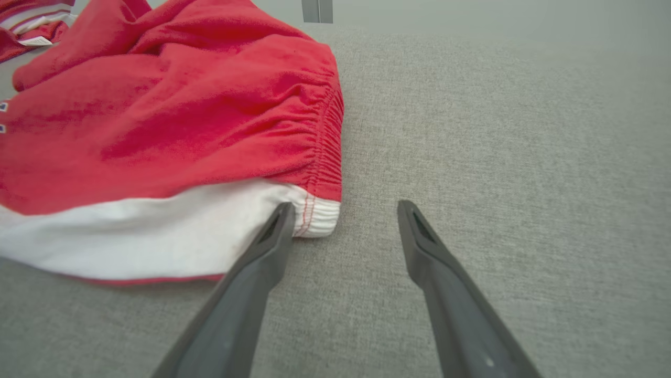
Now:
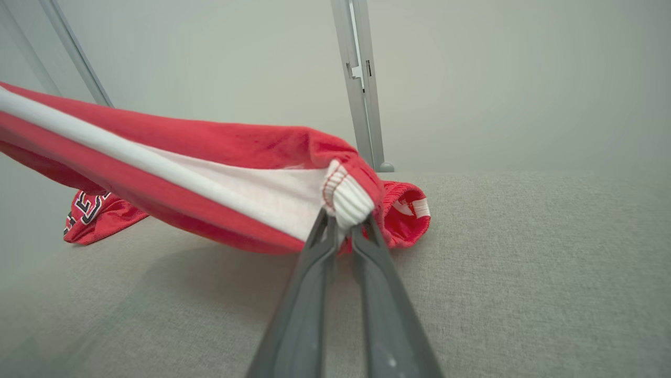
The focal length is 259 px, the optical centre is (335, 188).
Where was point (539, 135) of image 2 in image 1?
[492, 16]
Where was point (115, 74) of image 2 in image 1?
out of view
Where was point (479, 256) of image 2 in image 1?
[426, 80]
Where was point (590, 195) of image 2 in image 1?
[536, 45]
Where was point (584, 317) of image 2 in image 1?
[518, 123]
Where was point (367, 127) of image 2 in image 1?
out of view
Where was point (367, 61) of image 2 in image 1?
out of view
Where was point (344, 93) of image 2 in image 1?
out of view
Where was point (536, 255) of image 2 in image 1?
[481, 81]
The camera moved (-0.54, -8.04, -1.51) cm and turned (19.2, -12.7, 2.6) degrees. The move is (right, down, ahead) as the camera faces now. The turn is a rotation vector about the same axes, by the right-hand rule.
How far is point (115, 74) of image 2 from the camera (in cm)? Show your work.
In image 1: out of view, so can't triangulate
Depth by eye ≈ 89.7 cm
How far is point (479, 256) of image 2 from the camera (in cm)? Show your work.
In image 1: (426, 80)
Lens distortion: small
Without the rotation = (426, 80) rotated by (-19.2, 12.7, -2.6) degrees = (483, 162)
Parallax in y = 162 − 256 = -94 px
Pixels from centre = 162 − 188 = -26 px
Depth = (focal length × move down − pixels from centre × move ahead) ÷ parallax = (259 × (-8.04) − (-26) × (-1.51)) ÷ (-94) = (-2082.36 − 39.26) ÷ (-94) = -2121.62 ÷ (-94) = 22.6 cm
